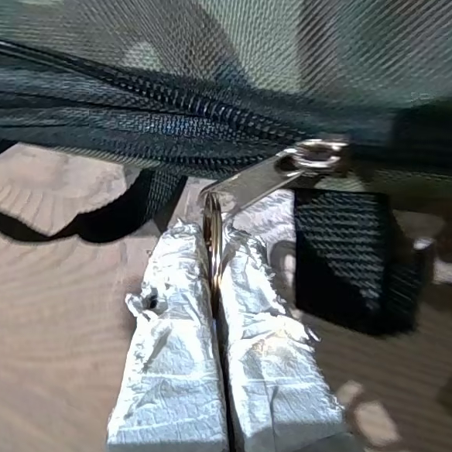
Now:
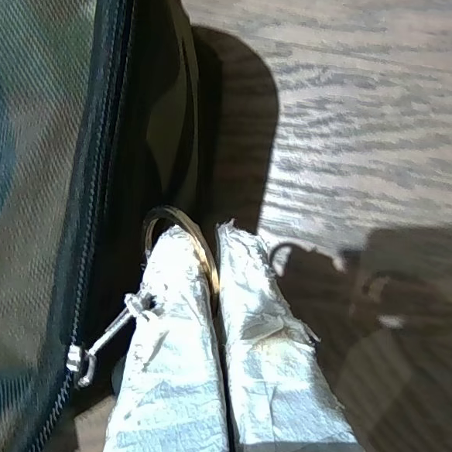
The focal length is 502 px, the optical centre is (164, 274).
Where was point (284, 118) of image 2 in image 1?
out of view
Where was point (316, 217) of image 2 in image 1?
out of view
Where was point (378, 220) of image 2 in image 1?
out of view
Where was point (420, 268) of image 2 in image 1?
out of view
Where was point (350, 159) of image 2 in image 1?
out of view
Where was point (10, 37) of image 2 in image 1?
out of view
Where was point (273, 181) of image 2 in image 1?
out of view
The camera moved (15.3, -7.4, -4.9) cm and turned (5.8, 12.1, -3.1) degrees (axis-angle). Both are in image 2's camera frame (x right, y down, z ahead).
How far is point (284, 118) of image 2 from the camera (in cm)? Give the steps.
Same point in image 1: out of view, so can't triangulate
Depth ≈ 26.4 cm
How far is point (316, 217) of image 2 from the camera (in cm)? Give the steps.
Same point in image 1: out of view, so can't triangulate
Depth ≈ 26.3 cm
